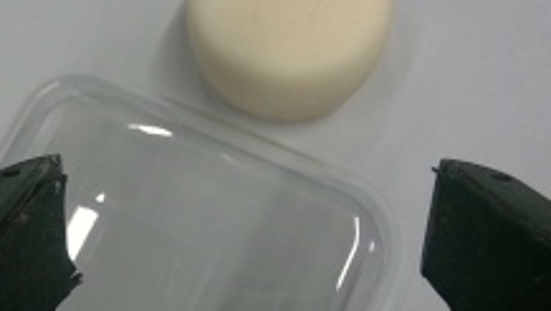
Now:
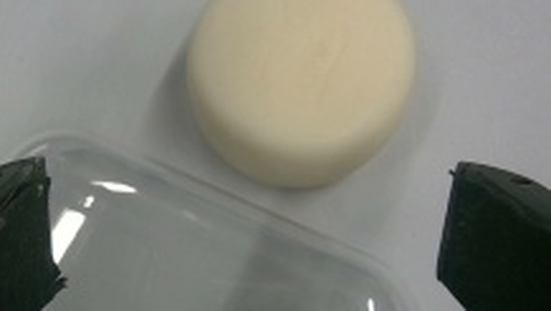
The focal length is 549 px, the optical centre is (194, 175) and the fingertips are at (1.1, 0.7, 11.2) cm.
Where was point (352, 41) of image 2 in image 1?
out of view
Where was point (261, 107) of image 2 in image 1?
[253, 36]
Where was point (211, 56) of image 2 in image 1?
out of view
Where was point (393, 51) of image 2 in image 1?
out of view
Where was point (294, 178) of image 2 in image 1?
[285, 105]
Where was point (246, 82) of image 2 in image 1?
[239, 14]
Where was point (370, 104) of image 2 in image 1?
[350, 33]
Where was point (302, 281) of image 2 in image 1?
[291, 202]
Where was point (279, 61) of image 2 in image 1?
out of view
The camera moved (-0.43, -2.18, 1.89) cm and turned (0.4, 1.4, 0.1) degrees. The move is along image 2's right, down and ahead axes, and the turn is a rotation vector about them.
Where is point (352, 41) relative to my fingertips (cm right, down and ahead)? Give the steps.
In image 1: out of view, so can't triangulate
Depth by eye ≈ 15.0 cm
Right of the camera = (x - centre x) * depth / focal length = (352 - 194) * 15.0 / 549 = 4.3 cm
Down from the camera = (y - centre y) * depth / focal length = (41 - 175) * 15.0 / 549 = -3.7 cm
From the fingertips = (right, down, depth) - fingertips = (4.3, -3.7, 15.0) - (1.1, 0.7, 11.2) = (3.2, -4.4, 3.8) cm
If I closed now, would that point be between the fingertips? no
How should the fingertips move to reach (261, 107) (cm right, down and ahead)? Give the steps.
In image 1: (253, 36)
Lens distortion: small
Corrected for the turn = (253, 36) rotated by (-0.4, -1.4, -0.1) degrees = (239, 40)
Disparity in y = 40 - 107 = -67 px
Pixels from centre = 40 - 175 = -135 px
Depth = (focal length * move down - pixels from centre * move ahead) / disparity = (549 * (-2.18) - (-135) * 1.89) / (-67) = (-1196.82 - (-255.15)) / (-67) = -941.67 / (-67) = 14.1 cm
Right of the camera = (x - centre x) * depth / focal length = (261 - 194) * 14.1 / 549 = 1.7 cm
Down from the camera = (y - centre y) * depth / focal length = (107 - 175) * 14.1 / 549 = -1.7 cm
From the fingertips = (right, down, depth) - fingertips = (1.7, -1.7, 14.1) - (1.1, 0.7, 11.2) = (0.6, -2.4, 2.9) cm
If I closed now, would that point be between the fingertips? no
